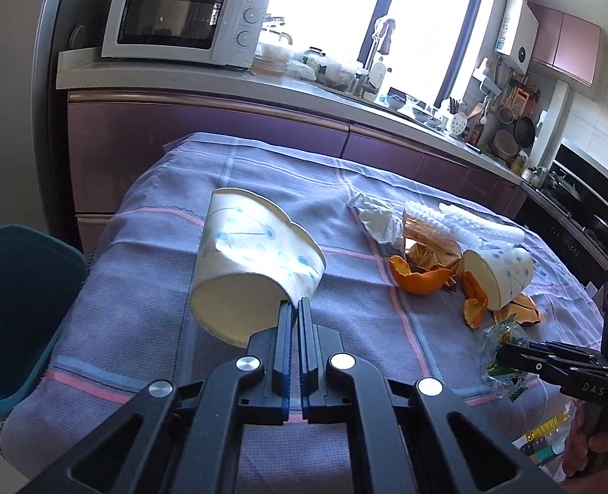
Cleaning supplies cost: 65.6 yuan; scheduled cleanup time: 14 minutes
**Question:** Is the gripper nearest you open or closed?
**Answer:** Nearly closed.

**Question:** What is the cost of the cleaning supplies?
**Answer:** The cleaning supplies cost 65.6 yuan.

**Question:** is pixel x=447, y=121 nearer to camera compared to pixel x=254, y=3
(Y/N)
**Answer:** N.

**Question:** Please identify which of the crumpled white paper cup located at x=252, y=260 and pixel x=495, y=295 is nearest the camera. Reply in plain English.
**Answer:** Should be the crumpled white paper cup located at x=252, y=260.

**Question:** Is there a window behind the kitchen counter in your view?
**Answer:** Yes, there is.

**Question:** How much greater is the camera distance to the microwave located at x=186, y=26 than to the purple tablecloth located at x=152, y=306? Reply in plain English.
**Answer:** Close to 0.378 m.

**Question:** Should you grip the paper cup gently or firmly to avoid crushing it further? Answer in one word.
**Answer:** Gently

